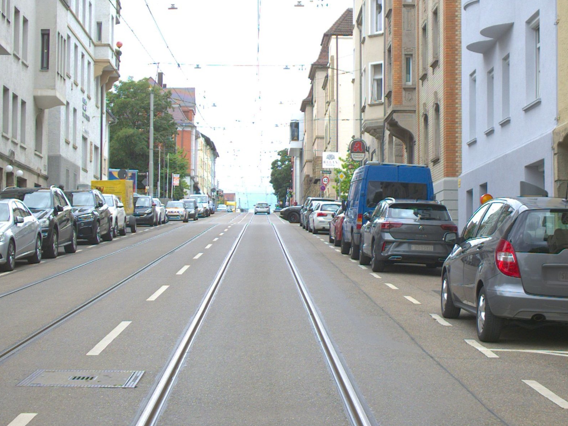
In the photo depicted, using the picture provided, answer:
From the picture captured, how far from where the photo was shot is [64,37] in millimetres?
49847

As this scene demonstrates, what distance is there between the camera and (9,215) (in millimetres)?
25571

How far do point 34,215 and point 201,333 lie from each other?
1275cm

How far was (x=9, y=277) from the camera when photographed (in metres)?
22.4

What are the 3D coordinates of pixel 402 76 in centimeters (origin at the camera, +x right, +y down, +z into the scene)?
(469, -537, 4869)

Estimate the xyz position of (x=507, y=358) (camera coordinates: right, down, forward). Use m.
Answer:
(2.20, 1.42, 12.15)

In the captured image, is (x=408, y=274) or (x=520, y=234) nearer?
(x=520, y=234)

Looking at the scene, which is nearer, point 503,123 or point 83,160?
point 503,123

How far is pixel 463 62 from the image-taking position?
39.1 m

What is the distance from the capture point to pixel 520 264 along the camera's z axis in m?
13.0

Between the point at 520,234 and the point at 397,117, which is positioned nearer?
the point at 520,234

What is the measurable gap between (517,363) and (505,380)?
1.23 m

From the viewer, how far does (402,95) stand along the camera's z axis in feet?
155

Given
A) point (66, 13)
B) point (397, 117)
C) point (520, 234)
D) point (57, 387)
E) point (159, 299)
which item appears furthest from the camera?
point (397, 117)

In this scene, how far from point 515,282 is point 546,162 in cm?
1353

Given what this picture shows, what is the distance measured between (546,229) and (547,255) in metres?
0.34

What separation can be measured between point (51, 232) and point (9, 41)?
41.2 ft

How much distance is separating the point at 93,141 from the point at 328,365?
5303 cm

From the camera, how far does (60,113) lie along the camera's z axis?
56.4 metres

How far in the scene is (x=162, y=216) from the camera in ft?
198

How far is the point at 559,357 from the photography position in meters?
12.4

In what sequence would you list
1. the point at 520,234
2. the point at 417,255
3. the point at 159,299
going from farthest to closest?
the point at 417,255 > the point at 159,299 > the point at 520,234

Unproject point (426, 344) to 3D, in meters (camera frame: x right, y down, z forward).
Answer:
(1.51, 1.38, 13.06)
